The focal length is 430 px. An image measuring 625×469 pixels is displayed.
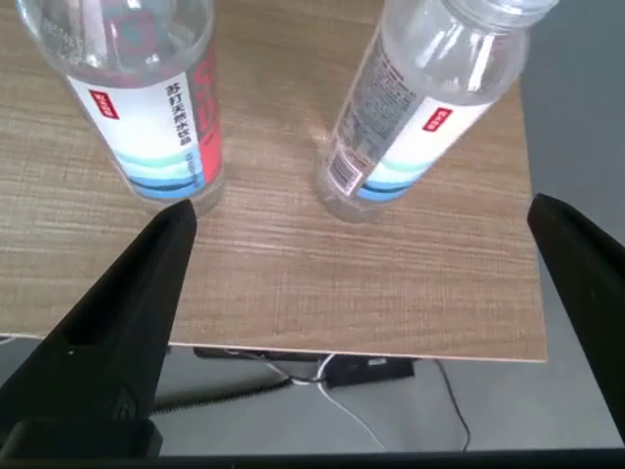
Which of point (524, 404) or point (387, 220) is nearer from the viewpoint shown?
point (387, 220)

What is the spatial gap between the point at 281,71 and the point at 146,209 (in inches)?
5.65

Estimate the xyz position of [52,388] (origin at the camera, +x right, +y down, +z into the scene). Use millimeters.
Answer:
(-41, 24, 68)

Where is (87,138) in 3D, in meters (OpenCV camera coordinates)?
(-0.145, -0.062, 0.282)

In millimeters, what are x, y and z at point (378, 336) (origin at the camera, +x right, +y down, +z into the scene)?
(45, 68, 281)

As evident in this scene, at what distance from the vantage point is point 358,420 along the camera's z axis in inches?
39.85

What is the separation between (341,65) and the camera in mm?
332

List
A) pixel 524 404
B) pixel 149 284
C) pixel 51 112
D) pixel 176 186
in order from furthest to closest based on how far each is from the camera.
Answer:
pixel 524 404, pixel 51 112, pixel 176 186, pixel 149 284

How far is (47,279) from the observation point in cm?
25.5

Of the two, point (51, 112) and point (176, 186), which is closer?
point (176, 186)

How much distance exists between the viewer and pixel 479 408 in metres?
1.06

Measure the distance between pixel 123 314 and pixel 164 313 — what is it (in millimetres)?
18

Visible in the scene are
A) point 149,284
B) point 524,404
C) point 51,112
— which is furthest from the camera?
point 524,404

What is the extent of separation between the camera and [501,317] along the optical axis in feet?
0.99

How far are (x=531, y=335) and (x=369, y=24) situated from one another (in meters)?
0.28

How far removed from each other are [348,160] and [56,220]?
181 millimetres

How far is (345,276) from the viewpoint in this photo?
0.945 ft

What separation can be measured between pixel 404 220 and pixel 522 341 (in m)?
0.12

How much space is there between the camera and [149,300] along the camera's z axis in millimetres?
91

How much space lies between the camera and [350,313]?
28.2 centimetres

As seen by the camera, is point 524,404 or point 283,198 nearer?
point 283,198

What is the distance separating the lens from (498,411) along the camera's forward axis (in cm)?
106.8

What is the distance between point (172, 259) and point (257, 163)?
200 mm
